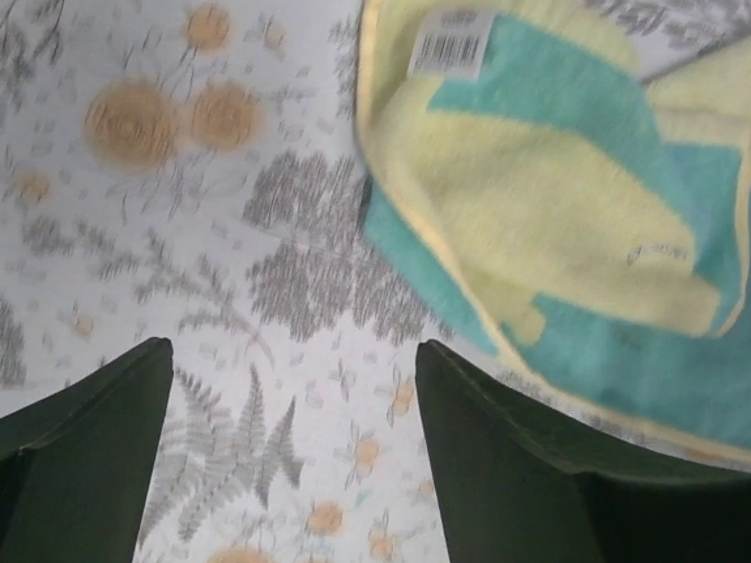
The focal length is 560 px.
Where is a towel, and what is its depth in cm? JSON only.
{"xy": [610, 217], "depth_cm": 29.1}
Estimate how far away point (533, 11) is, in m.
0.25
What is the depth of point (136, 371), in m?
0.12
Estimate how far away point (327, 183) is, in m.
0.27
